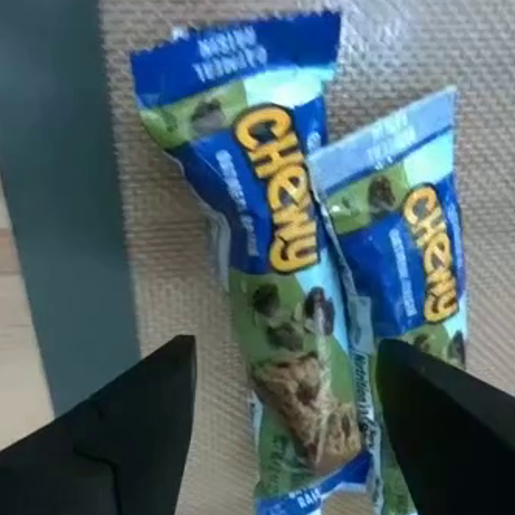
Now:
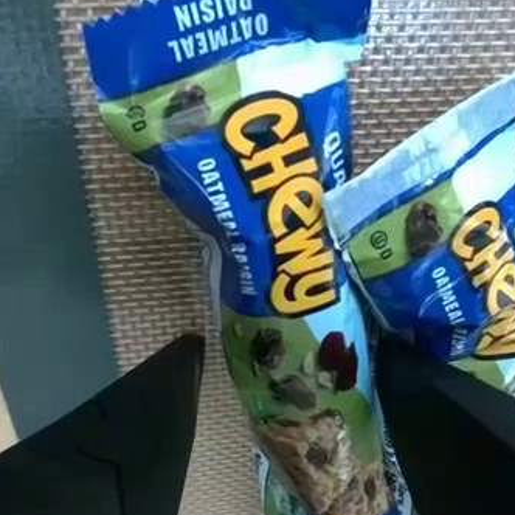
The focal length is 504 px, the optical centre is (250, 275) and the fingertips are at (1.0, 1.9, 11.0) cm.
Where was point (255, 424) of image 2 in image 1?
[252, 369]
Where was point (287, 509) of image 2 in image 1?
[279, 447]
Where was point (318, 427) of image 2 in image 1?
[305, 367]
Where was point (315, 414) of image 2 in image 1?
[302, 356]
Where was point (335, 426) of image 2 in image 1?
[318, 366]
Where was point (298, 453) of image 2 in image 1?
[289, 391]
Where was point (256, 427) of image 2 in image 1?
[254, 372]
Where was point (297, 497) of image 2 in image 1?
[287, 434]
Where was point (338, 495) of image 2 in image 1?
[321, 428]
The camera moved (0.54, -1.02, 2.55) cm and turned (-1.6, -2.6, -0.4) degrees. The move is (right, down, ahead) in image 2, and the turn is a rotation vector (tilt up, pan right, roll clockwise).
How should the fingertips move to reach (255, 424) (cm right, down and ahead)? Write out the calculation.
In image 1: (252, 369)
Lens distortion: small
Corrected for the turn = (252, 369) rotated by (1.6, 2.6, 0.4) degrees = (274, 355)
Disparity in y = 355 - 424 = -69 px
Pixels from centre = 355 - 275 = 80 px
Depth = (focal length · move down - pixels from centre · move ahead) / disparity = (504 · (-1.02) - 80 · 2.55) / (-69) = (-514.08 - 204) / (-69) = -718.08 / (-69) = 10.4 cm
Right of the camera = (x - centre x) · depth / focal length = (255 - 250) · 10.4 / 504 = 0.1 cm
Down from the camera = (y - centre y) · depth / focal length = (424 - 275) · 10.4 / 504 = 3.1 cm
From the fingertips = (right, down, depth) - fingertips = (0.1, 3.1, 10.4) - (1.0, 1.9, 11.0) = (-0.9, 1.2, -0.6) cm
If I closed now, would that point be between the fingertips? yes
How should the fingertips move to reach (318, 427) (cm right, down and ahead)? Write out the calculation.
In image 1: (305, 367)
Lens distortion: small
Corrected for the turn = (305, 367) rotated by (1.6, 2.6, 0.4) degrees = (327, 353)
Disparity in y = 353 - 427 = -74 px
Pixels from centre = 353 - 275 = 78 px
Depth = (focal length · move down - pixels from centre · move ahead) / disparity = (504 · (-1.02) - 78 · 2.55) / (-74) = (-514.08 - 198.9) / (-74) = -712.98 / (-74) = 9.6 cm
Right of the camera = (x - centre x) · depth / focal length = (318 - 250) · 9.6 / 504 = 1.3 cm
Down from the camera = (y - centre y) · depth / focal length = (427 - 275) · 9.6 / 504 = 2.9 cm
From the fingertips = (right, down, depth) - fingertips = (1.3, 2.9, 9.6) - (1.0, 1.9, 11.0) = (0.3, 1.0, -1.4) cm
If I closed now, would that point be between the fingertips? yes
